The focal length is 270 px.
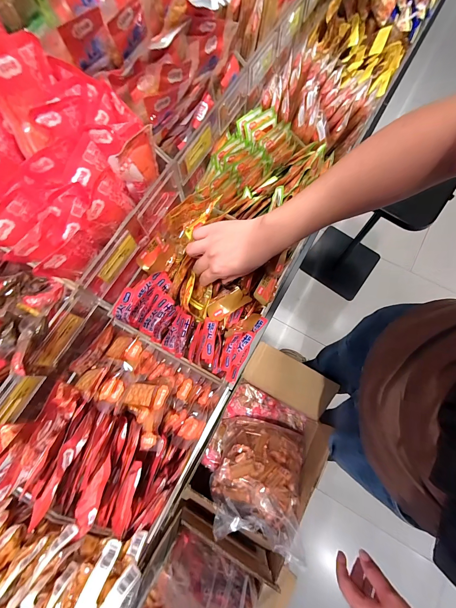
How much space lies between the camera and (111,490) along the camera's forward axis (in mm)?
416

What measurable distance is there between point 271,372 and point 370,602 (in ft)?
1.781

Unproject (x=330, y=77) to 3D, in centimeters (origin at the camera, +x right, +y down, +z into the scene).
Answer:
(22.4, -49.4, 58.6)

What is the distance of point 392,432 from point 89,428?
16.66 inches

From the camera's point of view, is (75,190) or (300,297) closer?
(75,190)

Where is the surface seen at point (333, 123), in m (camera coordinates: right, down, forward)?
(0.230, -0.392, 0.585)

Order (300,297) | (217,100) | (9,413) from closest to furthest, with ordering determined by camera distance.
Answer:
(9,413) < (217,100) < (300,297)

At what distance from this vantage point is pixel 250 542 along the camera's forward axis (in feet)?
2.523

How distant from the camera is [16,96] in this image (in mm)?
311

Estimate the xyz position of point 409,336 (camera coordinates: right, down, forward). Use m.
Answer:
(0.267, 0.047, 0.394)

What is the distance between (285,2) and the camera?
50.1 cm

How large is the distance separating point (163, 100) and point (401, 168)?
1.075 ft

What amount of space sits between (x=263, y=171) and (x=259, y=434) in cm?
70.5

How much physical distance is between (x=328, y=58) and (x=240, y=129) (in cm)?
29.0

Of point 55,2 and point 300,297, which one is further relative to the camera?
point 300,297

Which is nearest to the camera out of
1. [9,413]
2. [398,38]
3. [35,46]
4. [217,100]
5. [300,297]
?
[35,46]

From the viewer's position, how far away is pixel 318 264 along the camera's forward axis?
142.2 centimetres

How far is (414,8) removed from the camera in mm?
698

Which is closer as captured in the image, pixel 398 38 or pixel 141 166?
pixel 141 166

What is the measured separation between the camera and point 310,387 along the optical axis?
0.842 metres

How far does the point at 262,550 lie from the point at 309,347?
0.823 metres

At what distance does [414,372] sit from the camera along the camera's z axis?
347 millimetres

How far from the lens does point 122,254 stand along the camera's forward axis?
0.417m
